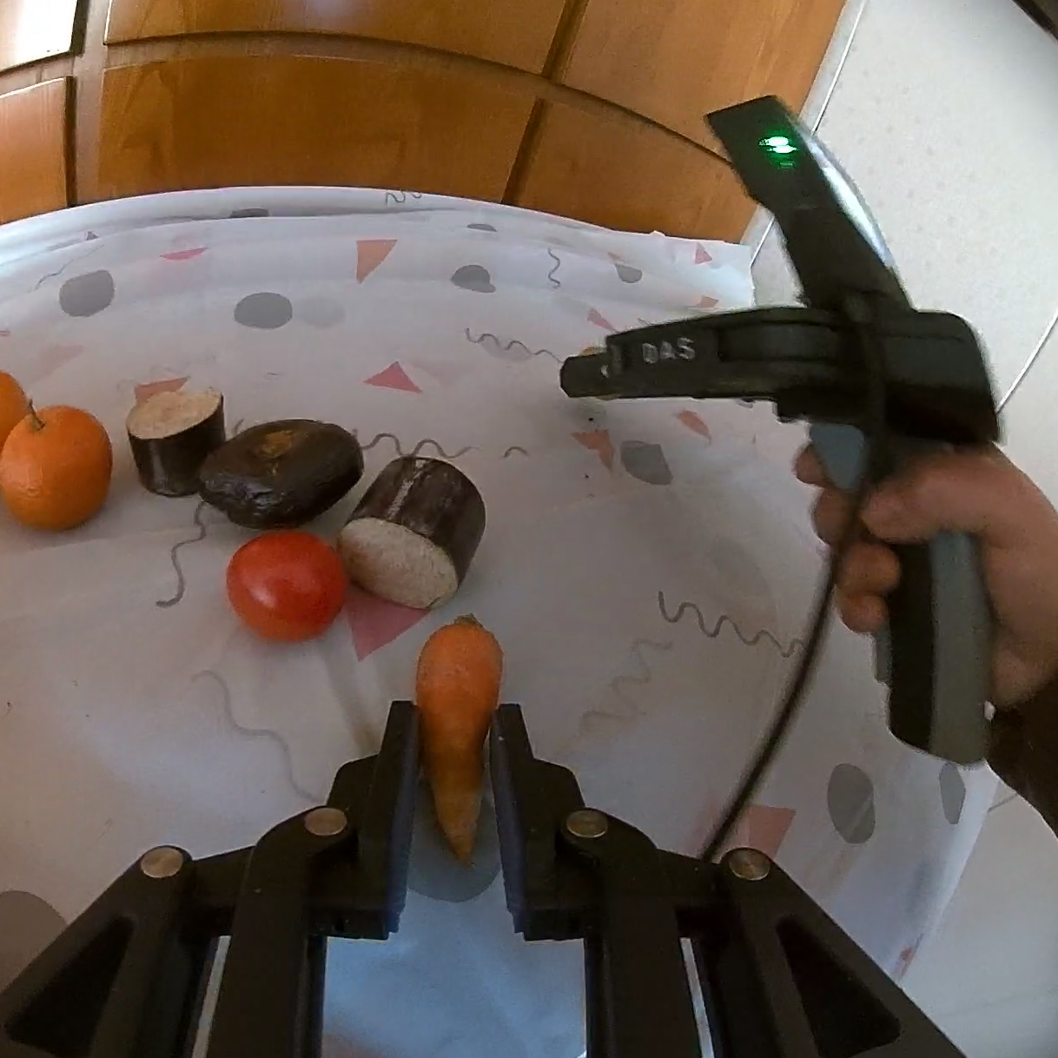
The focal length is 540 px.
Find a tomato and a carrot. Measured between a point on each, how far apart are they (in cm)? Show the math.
Tomato: pixel (283, 578), depth ≈ 12.3 cm
Carrot: pixel (462, 657), depth ≈ 11.7 cm
Gap in the image plane ≈ 4.6 cm
Depth gap = 12.3 - 11.7 = 0.6 cm
Distance = √(gap in the image plane² + depth gap²) = √(4.6² + 0.6²) = 4.6 cm
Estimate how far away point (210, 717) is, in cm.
11.6
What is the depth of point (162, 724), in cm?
11.1
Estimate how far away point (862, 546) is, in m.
0.13
